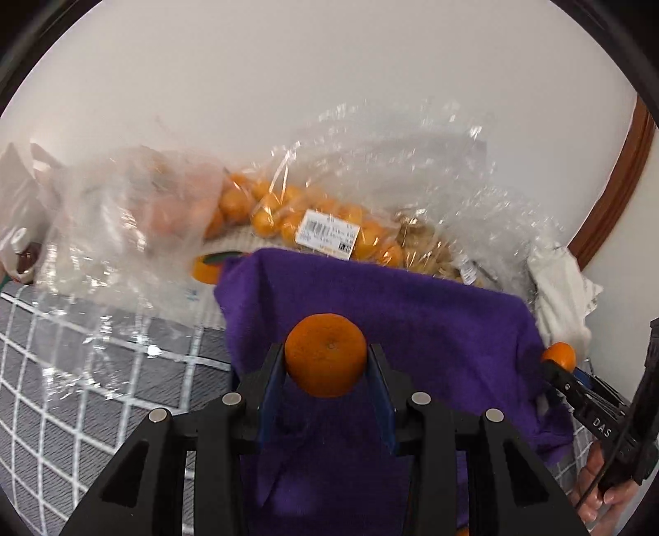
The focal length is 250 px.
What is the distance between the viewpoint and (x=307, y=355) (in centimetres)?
10.7

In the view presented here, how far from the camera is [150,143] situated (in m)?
0.23

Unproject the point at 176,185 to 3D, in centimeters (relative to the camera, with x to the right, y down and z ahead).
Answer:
(-13.2, -9.0, 18.5)

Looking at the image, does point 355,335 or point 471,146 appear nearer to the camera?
point 355,335

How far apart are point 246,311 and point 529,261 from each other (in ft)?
1.46

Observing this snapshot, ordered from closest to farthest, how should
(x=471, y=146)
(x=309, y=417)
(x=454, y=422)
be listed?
(x=454, y=422) → (x=309, y=417) → (x=471, y=146)

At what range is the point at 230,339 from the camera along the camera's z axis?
0.456 feet

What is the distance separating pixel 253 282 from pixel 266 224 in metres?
0.10

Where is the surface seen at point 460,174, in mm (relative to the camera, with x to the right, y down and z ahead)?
(180, -149, 279)

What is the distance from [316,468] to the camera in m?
0.13

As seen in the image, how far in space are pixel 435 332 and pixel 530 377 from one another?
5.65 inches

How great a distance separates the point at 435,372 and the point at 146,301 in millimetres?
244

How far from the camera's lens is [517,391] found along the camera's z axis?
200 mm

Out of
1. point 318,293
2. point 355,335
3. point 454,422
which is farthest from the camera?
point 318,293

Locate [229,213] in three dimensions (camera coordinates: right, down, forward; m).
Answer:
(-0.102, -0.078, 0.248)

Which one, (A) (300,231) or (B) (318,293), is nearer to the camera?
(B) (318,293)

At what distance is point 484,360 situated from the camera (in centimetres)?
21.9

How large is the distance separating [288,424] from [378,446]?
6.5 centimetres

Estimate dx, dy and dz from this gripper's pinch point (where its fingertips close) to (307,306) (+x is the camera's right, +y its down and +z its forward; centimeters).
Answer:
(-1.4, -1.9, 7.1)

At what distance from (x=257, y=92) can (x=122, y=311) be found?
26.1 centimetres

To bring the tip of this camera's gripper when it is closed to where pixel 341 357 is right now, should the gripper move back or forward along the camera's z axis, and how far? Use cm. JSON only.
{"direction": "back", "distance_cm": 2.3}

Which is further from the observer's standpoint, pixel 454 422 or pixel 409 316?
pixel 409 316

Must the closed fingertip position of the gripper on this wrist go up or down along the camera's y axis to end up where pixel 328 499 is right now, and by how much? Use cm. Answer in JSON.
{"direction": "down", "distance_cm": 9.7}

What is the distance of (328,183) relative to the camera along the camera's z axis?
257mm

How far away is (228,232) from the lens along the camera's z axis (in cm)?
25.4

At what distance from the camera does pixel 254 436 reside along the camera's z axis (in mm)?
64

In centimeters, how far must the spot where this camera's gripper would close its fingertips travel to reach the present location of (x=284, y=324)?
6.7
